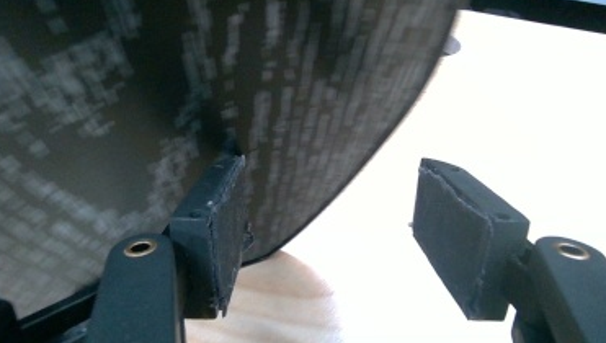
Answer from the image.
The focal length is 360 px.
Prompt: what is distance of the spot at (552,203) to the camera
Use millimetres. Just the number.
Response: 196

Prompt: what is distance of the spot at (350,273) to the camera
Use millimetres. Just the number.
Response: 167

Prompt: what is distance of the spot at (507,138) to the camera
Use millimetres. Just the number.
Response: 233

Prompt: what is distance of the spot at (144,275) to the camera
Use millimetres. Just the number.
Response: 61

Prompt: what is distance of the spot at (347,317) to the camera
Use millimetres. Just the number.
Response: 153

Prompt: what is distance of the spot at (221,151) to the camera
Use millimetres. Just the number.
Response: 103

